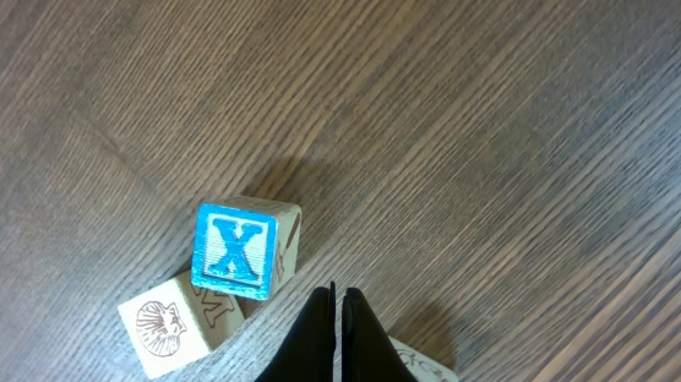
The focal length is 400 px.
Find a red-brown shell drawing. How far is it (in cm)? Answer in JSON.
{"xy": [161, 326], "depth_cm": 14.3}
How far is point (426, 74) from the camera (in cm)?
15.3
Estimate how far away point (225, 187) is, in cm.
17.0
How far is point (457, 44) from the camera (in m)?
0.150
